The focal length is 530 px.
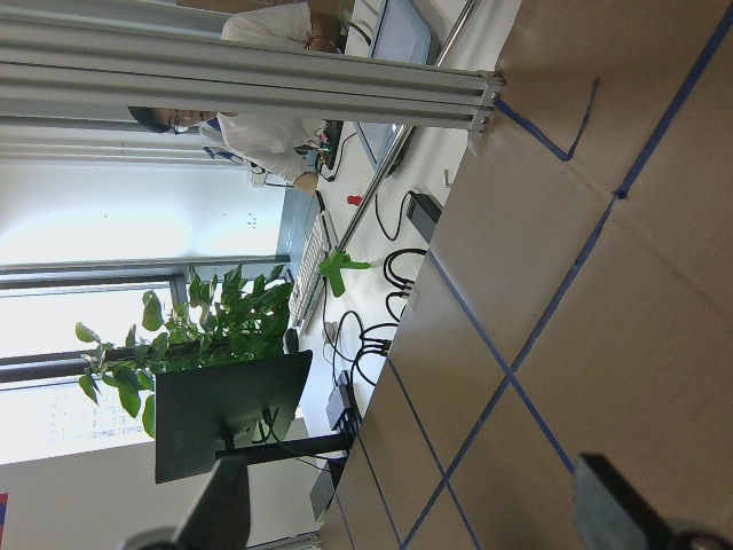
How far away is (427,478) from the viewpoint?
0.834 metres

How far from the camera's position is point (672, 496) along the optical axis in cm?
44.8

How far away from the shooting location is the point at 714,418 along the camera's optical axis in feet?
1.352

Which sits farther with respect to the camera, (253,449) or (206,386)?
(253,449)

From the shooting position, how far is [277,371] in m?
1.120

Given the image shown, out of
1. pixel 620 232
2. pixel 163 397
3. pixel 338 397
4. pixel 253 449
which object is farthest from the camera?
pixel 338 397

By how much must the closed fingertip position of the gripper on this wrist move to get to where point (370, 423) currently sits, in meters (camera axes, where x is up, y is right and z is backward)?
(-0.228, -0.009, -0.867)

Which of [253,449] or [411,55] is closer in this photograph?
[411,55]

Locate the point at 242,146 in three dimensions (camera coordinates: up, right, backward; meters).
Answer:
(0.384, -0.377, -1.588)

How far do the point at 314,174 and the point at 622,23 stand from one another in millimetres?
1132

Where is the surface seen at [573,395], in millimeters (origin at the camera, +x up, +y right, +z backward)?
(-124, 209, -545)

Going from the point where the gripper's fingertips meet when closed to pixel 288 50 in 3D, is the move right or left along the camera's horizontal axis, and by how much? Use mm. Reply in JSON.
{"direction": "left", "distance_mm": 89}

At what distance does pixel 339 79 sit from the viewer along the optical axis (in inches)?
21.19

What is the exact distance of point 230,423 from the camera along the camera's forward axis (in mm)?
1189

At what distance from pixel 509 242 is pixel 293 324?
1153 mm

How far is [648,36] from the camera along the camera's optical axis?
444 millimetres

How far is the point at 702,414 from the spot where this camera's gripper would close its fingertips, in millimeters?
367

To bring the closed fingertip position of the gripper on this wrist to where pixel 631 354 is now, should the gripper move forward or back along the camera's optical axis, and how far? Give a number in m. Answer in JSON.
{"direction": "forward", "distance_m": 0.318}

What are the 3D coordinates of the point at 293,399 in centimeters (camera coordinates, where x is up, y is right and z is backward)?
(-28.6, -17.3, -122.4)

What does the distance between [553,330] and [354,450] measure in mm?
666

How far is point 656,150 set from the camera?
0.444 m

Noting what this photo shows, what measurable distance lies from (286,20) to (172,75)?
3.642 feet

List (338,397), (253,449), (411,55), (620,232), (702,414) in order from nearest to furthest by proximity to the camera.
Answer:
(702,414) < (620,232) < (411,55) < (253,449) < (338,397)

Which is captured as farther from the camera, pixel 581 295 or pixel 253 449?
pixel 253 449

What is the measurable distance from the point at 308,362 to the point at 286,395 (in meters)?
0.118

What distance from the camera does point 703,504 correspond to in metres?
0.423

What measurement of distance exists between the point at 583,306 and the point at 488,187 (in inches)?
7.81
